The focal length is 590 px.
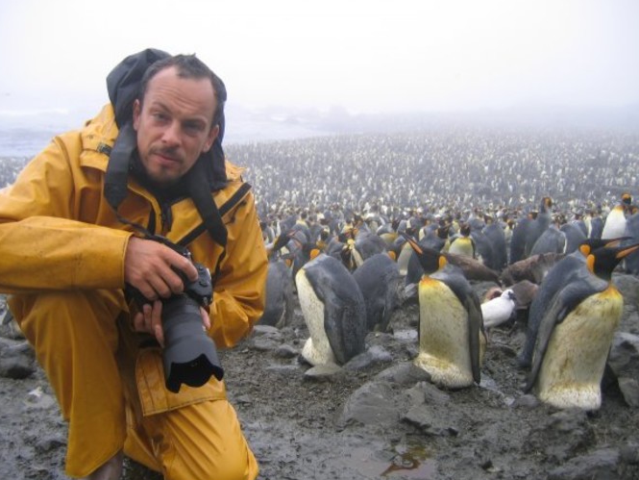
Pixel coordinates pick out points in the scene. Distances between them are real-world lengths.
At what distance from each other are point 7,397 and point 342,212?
14.9 m

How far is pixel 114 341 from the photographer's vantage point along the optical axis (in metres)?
1.77

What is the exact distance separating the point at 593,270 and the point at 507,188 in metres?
21.0

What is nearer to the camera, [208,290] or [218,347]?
[208,290]

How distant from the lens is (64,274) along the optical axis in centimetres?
150

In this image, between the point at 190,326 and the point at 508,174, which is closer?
the point at 190,326

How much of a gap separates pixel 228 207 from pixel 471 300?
196 cm

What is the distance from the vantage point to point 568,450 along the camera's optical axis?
2.30 m

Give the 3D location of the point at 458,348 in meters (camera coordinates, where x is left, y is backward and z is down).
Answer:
(-0.79, -3.34, 0.62)

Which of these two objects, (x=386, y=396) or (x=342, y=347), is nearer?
(x=386, y=396)

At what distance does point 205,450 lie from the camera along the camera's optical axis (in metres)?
1.70

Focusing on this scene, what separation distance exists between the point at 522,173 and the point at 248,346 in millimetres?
23599

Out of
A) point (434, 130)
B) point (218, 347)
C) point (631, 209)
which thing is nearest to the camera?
point (218, 347)

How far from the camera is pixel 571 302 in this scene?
2.94 metres

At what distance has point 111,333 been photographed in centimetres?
175

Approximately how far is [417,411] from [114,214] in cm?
166

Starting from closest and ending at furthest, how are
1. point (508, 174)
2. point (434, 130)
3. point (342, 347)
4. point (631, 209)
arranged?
point (342, 347), point (631, 209), point (508, 174), point (434, 130)

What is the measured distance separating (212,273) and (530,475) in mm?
1405

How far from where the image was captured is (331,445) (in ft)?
8.25

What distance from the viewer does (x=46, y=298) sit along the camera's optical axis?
1583 mm

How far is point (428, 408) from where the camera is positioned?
2.77 metres

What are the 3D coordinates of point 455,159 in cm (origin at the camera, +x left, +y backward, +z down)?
(-707, -3050, -419)

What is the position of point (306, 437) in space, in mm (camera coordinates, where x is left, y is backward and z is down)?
(60, -2615, 874)
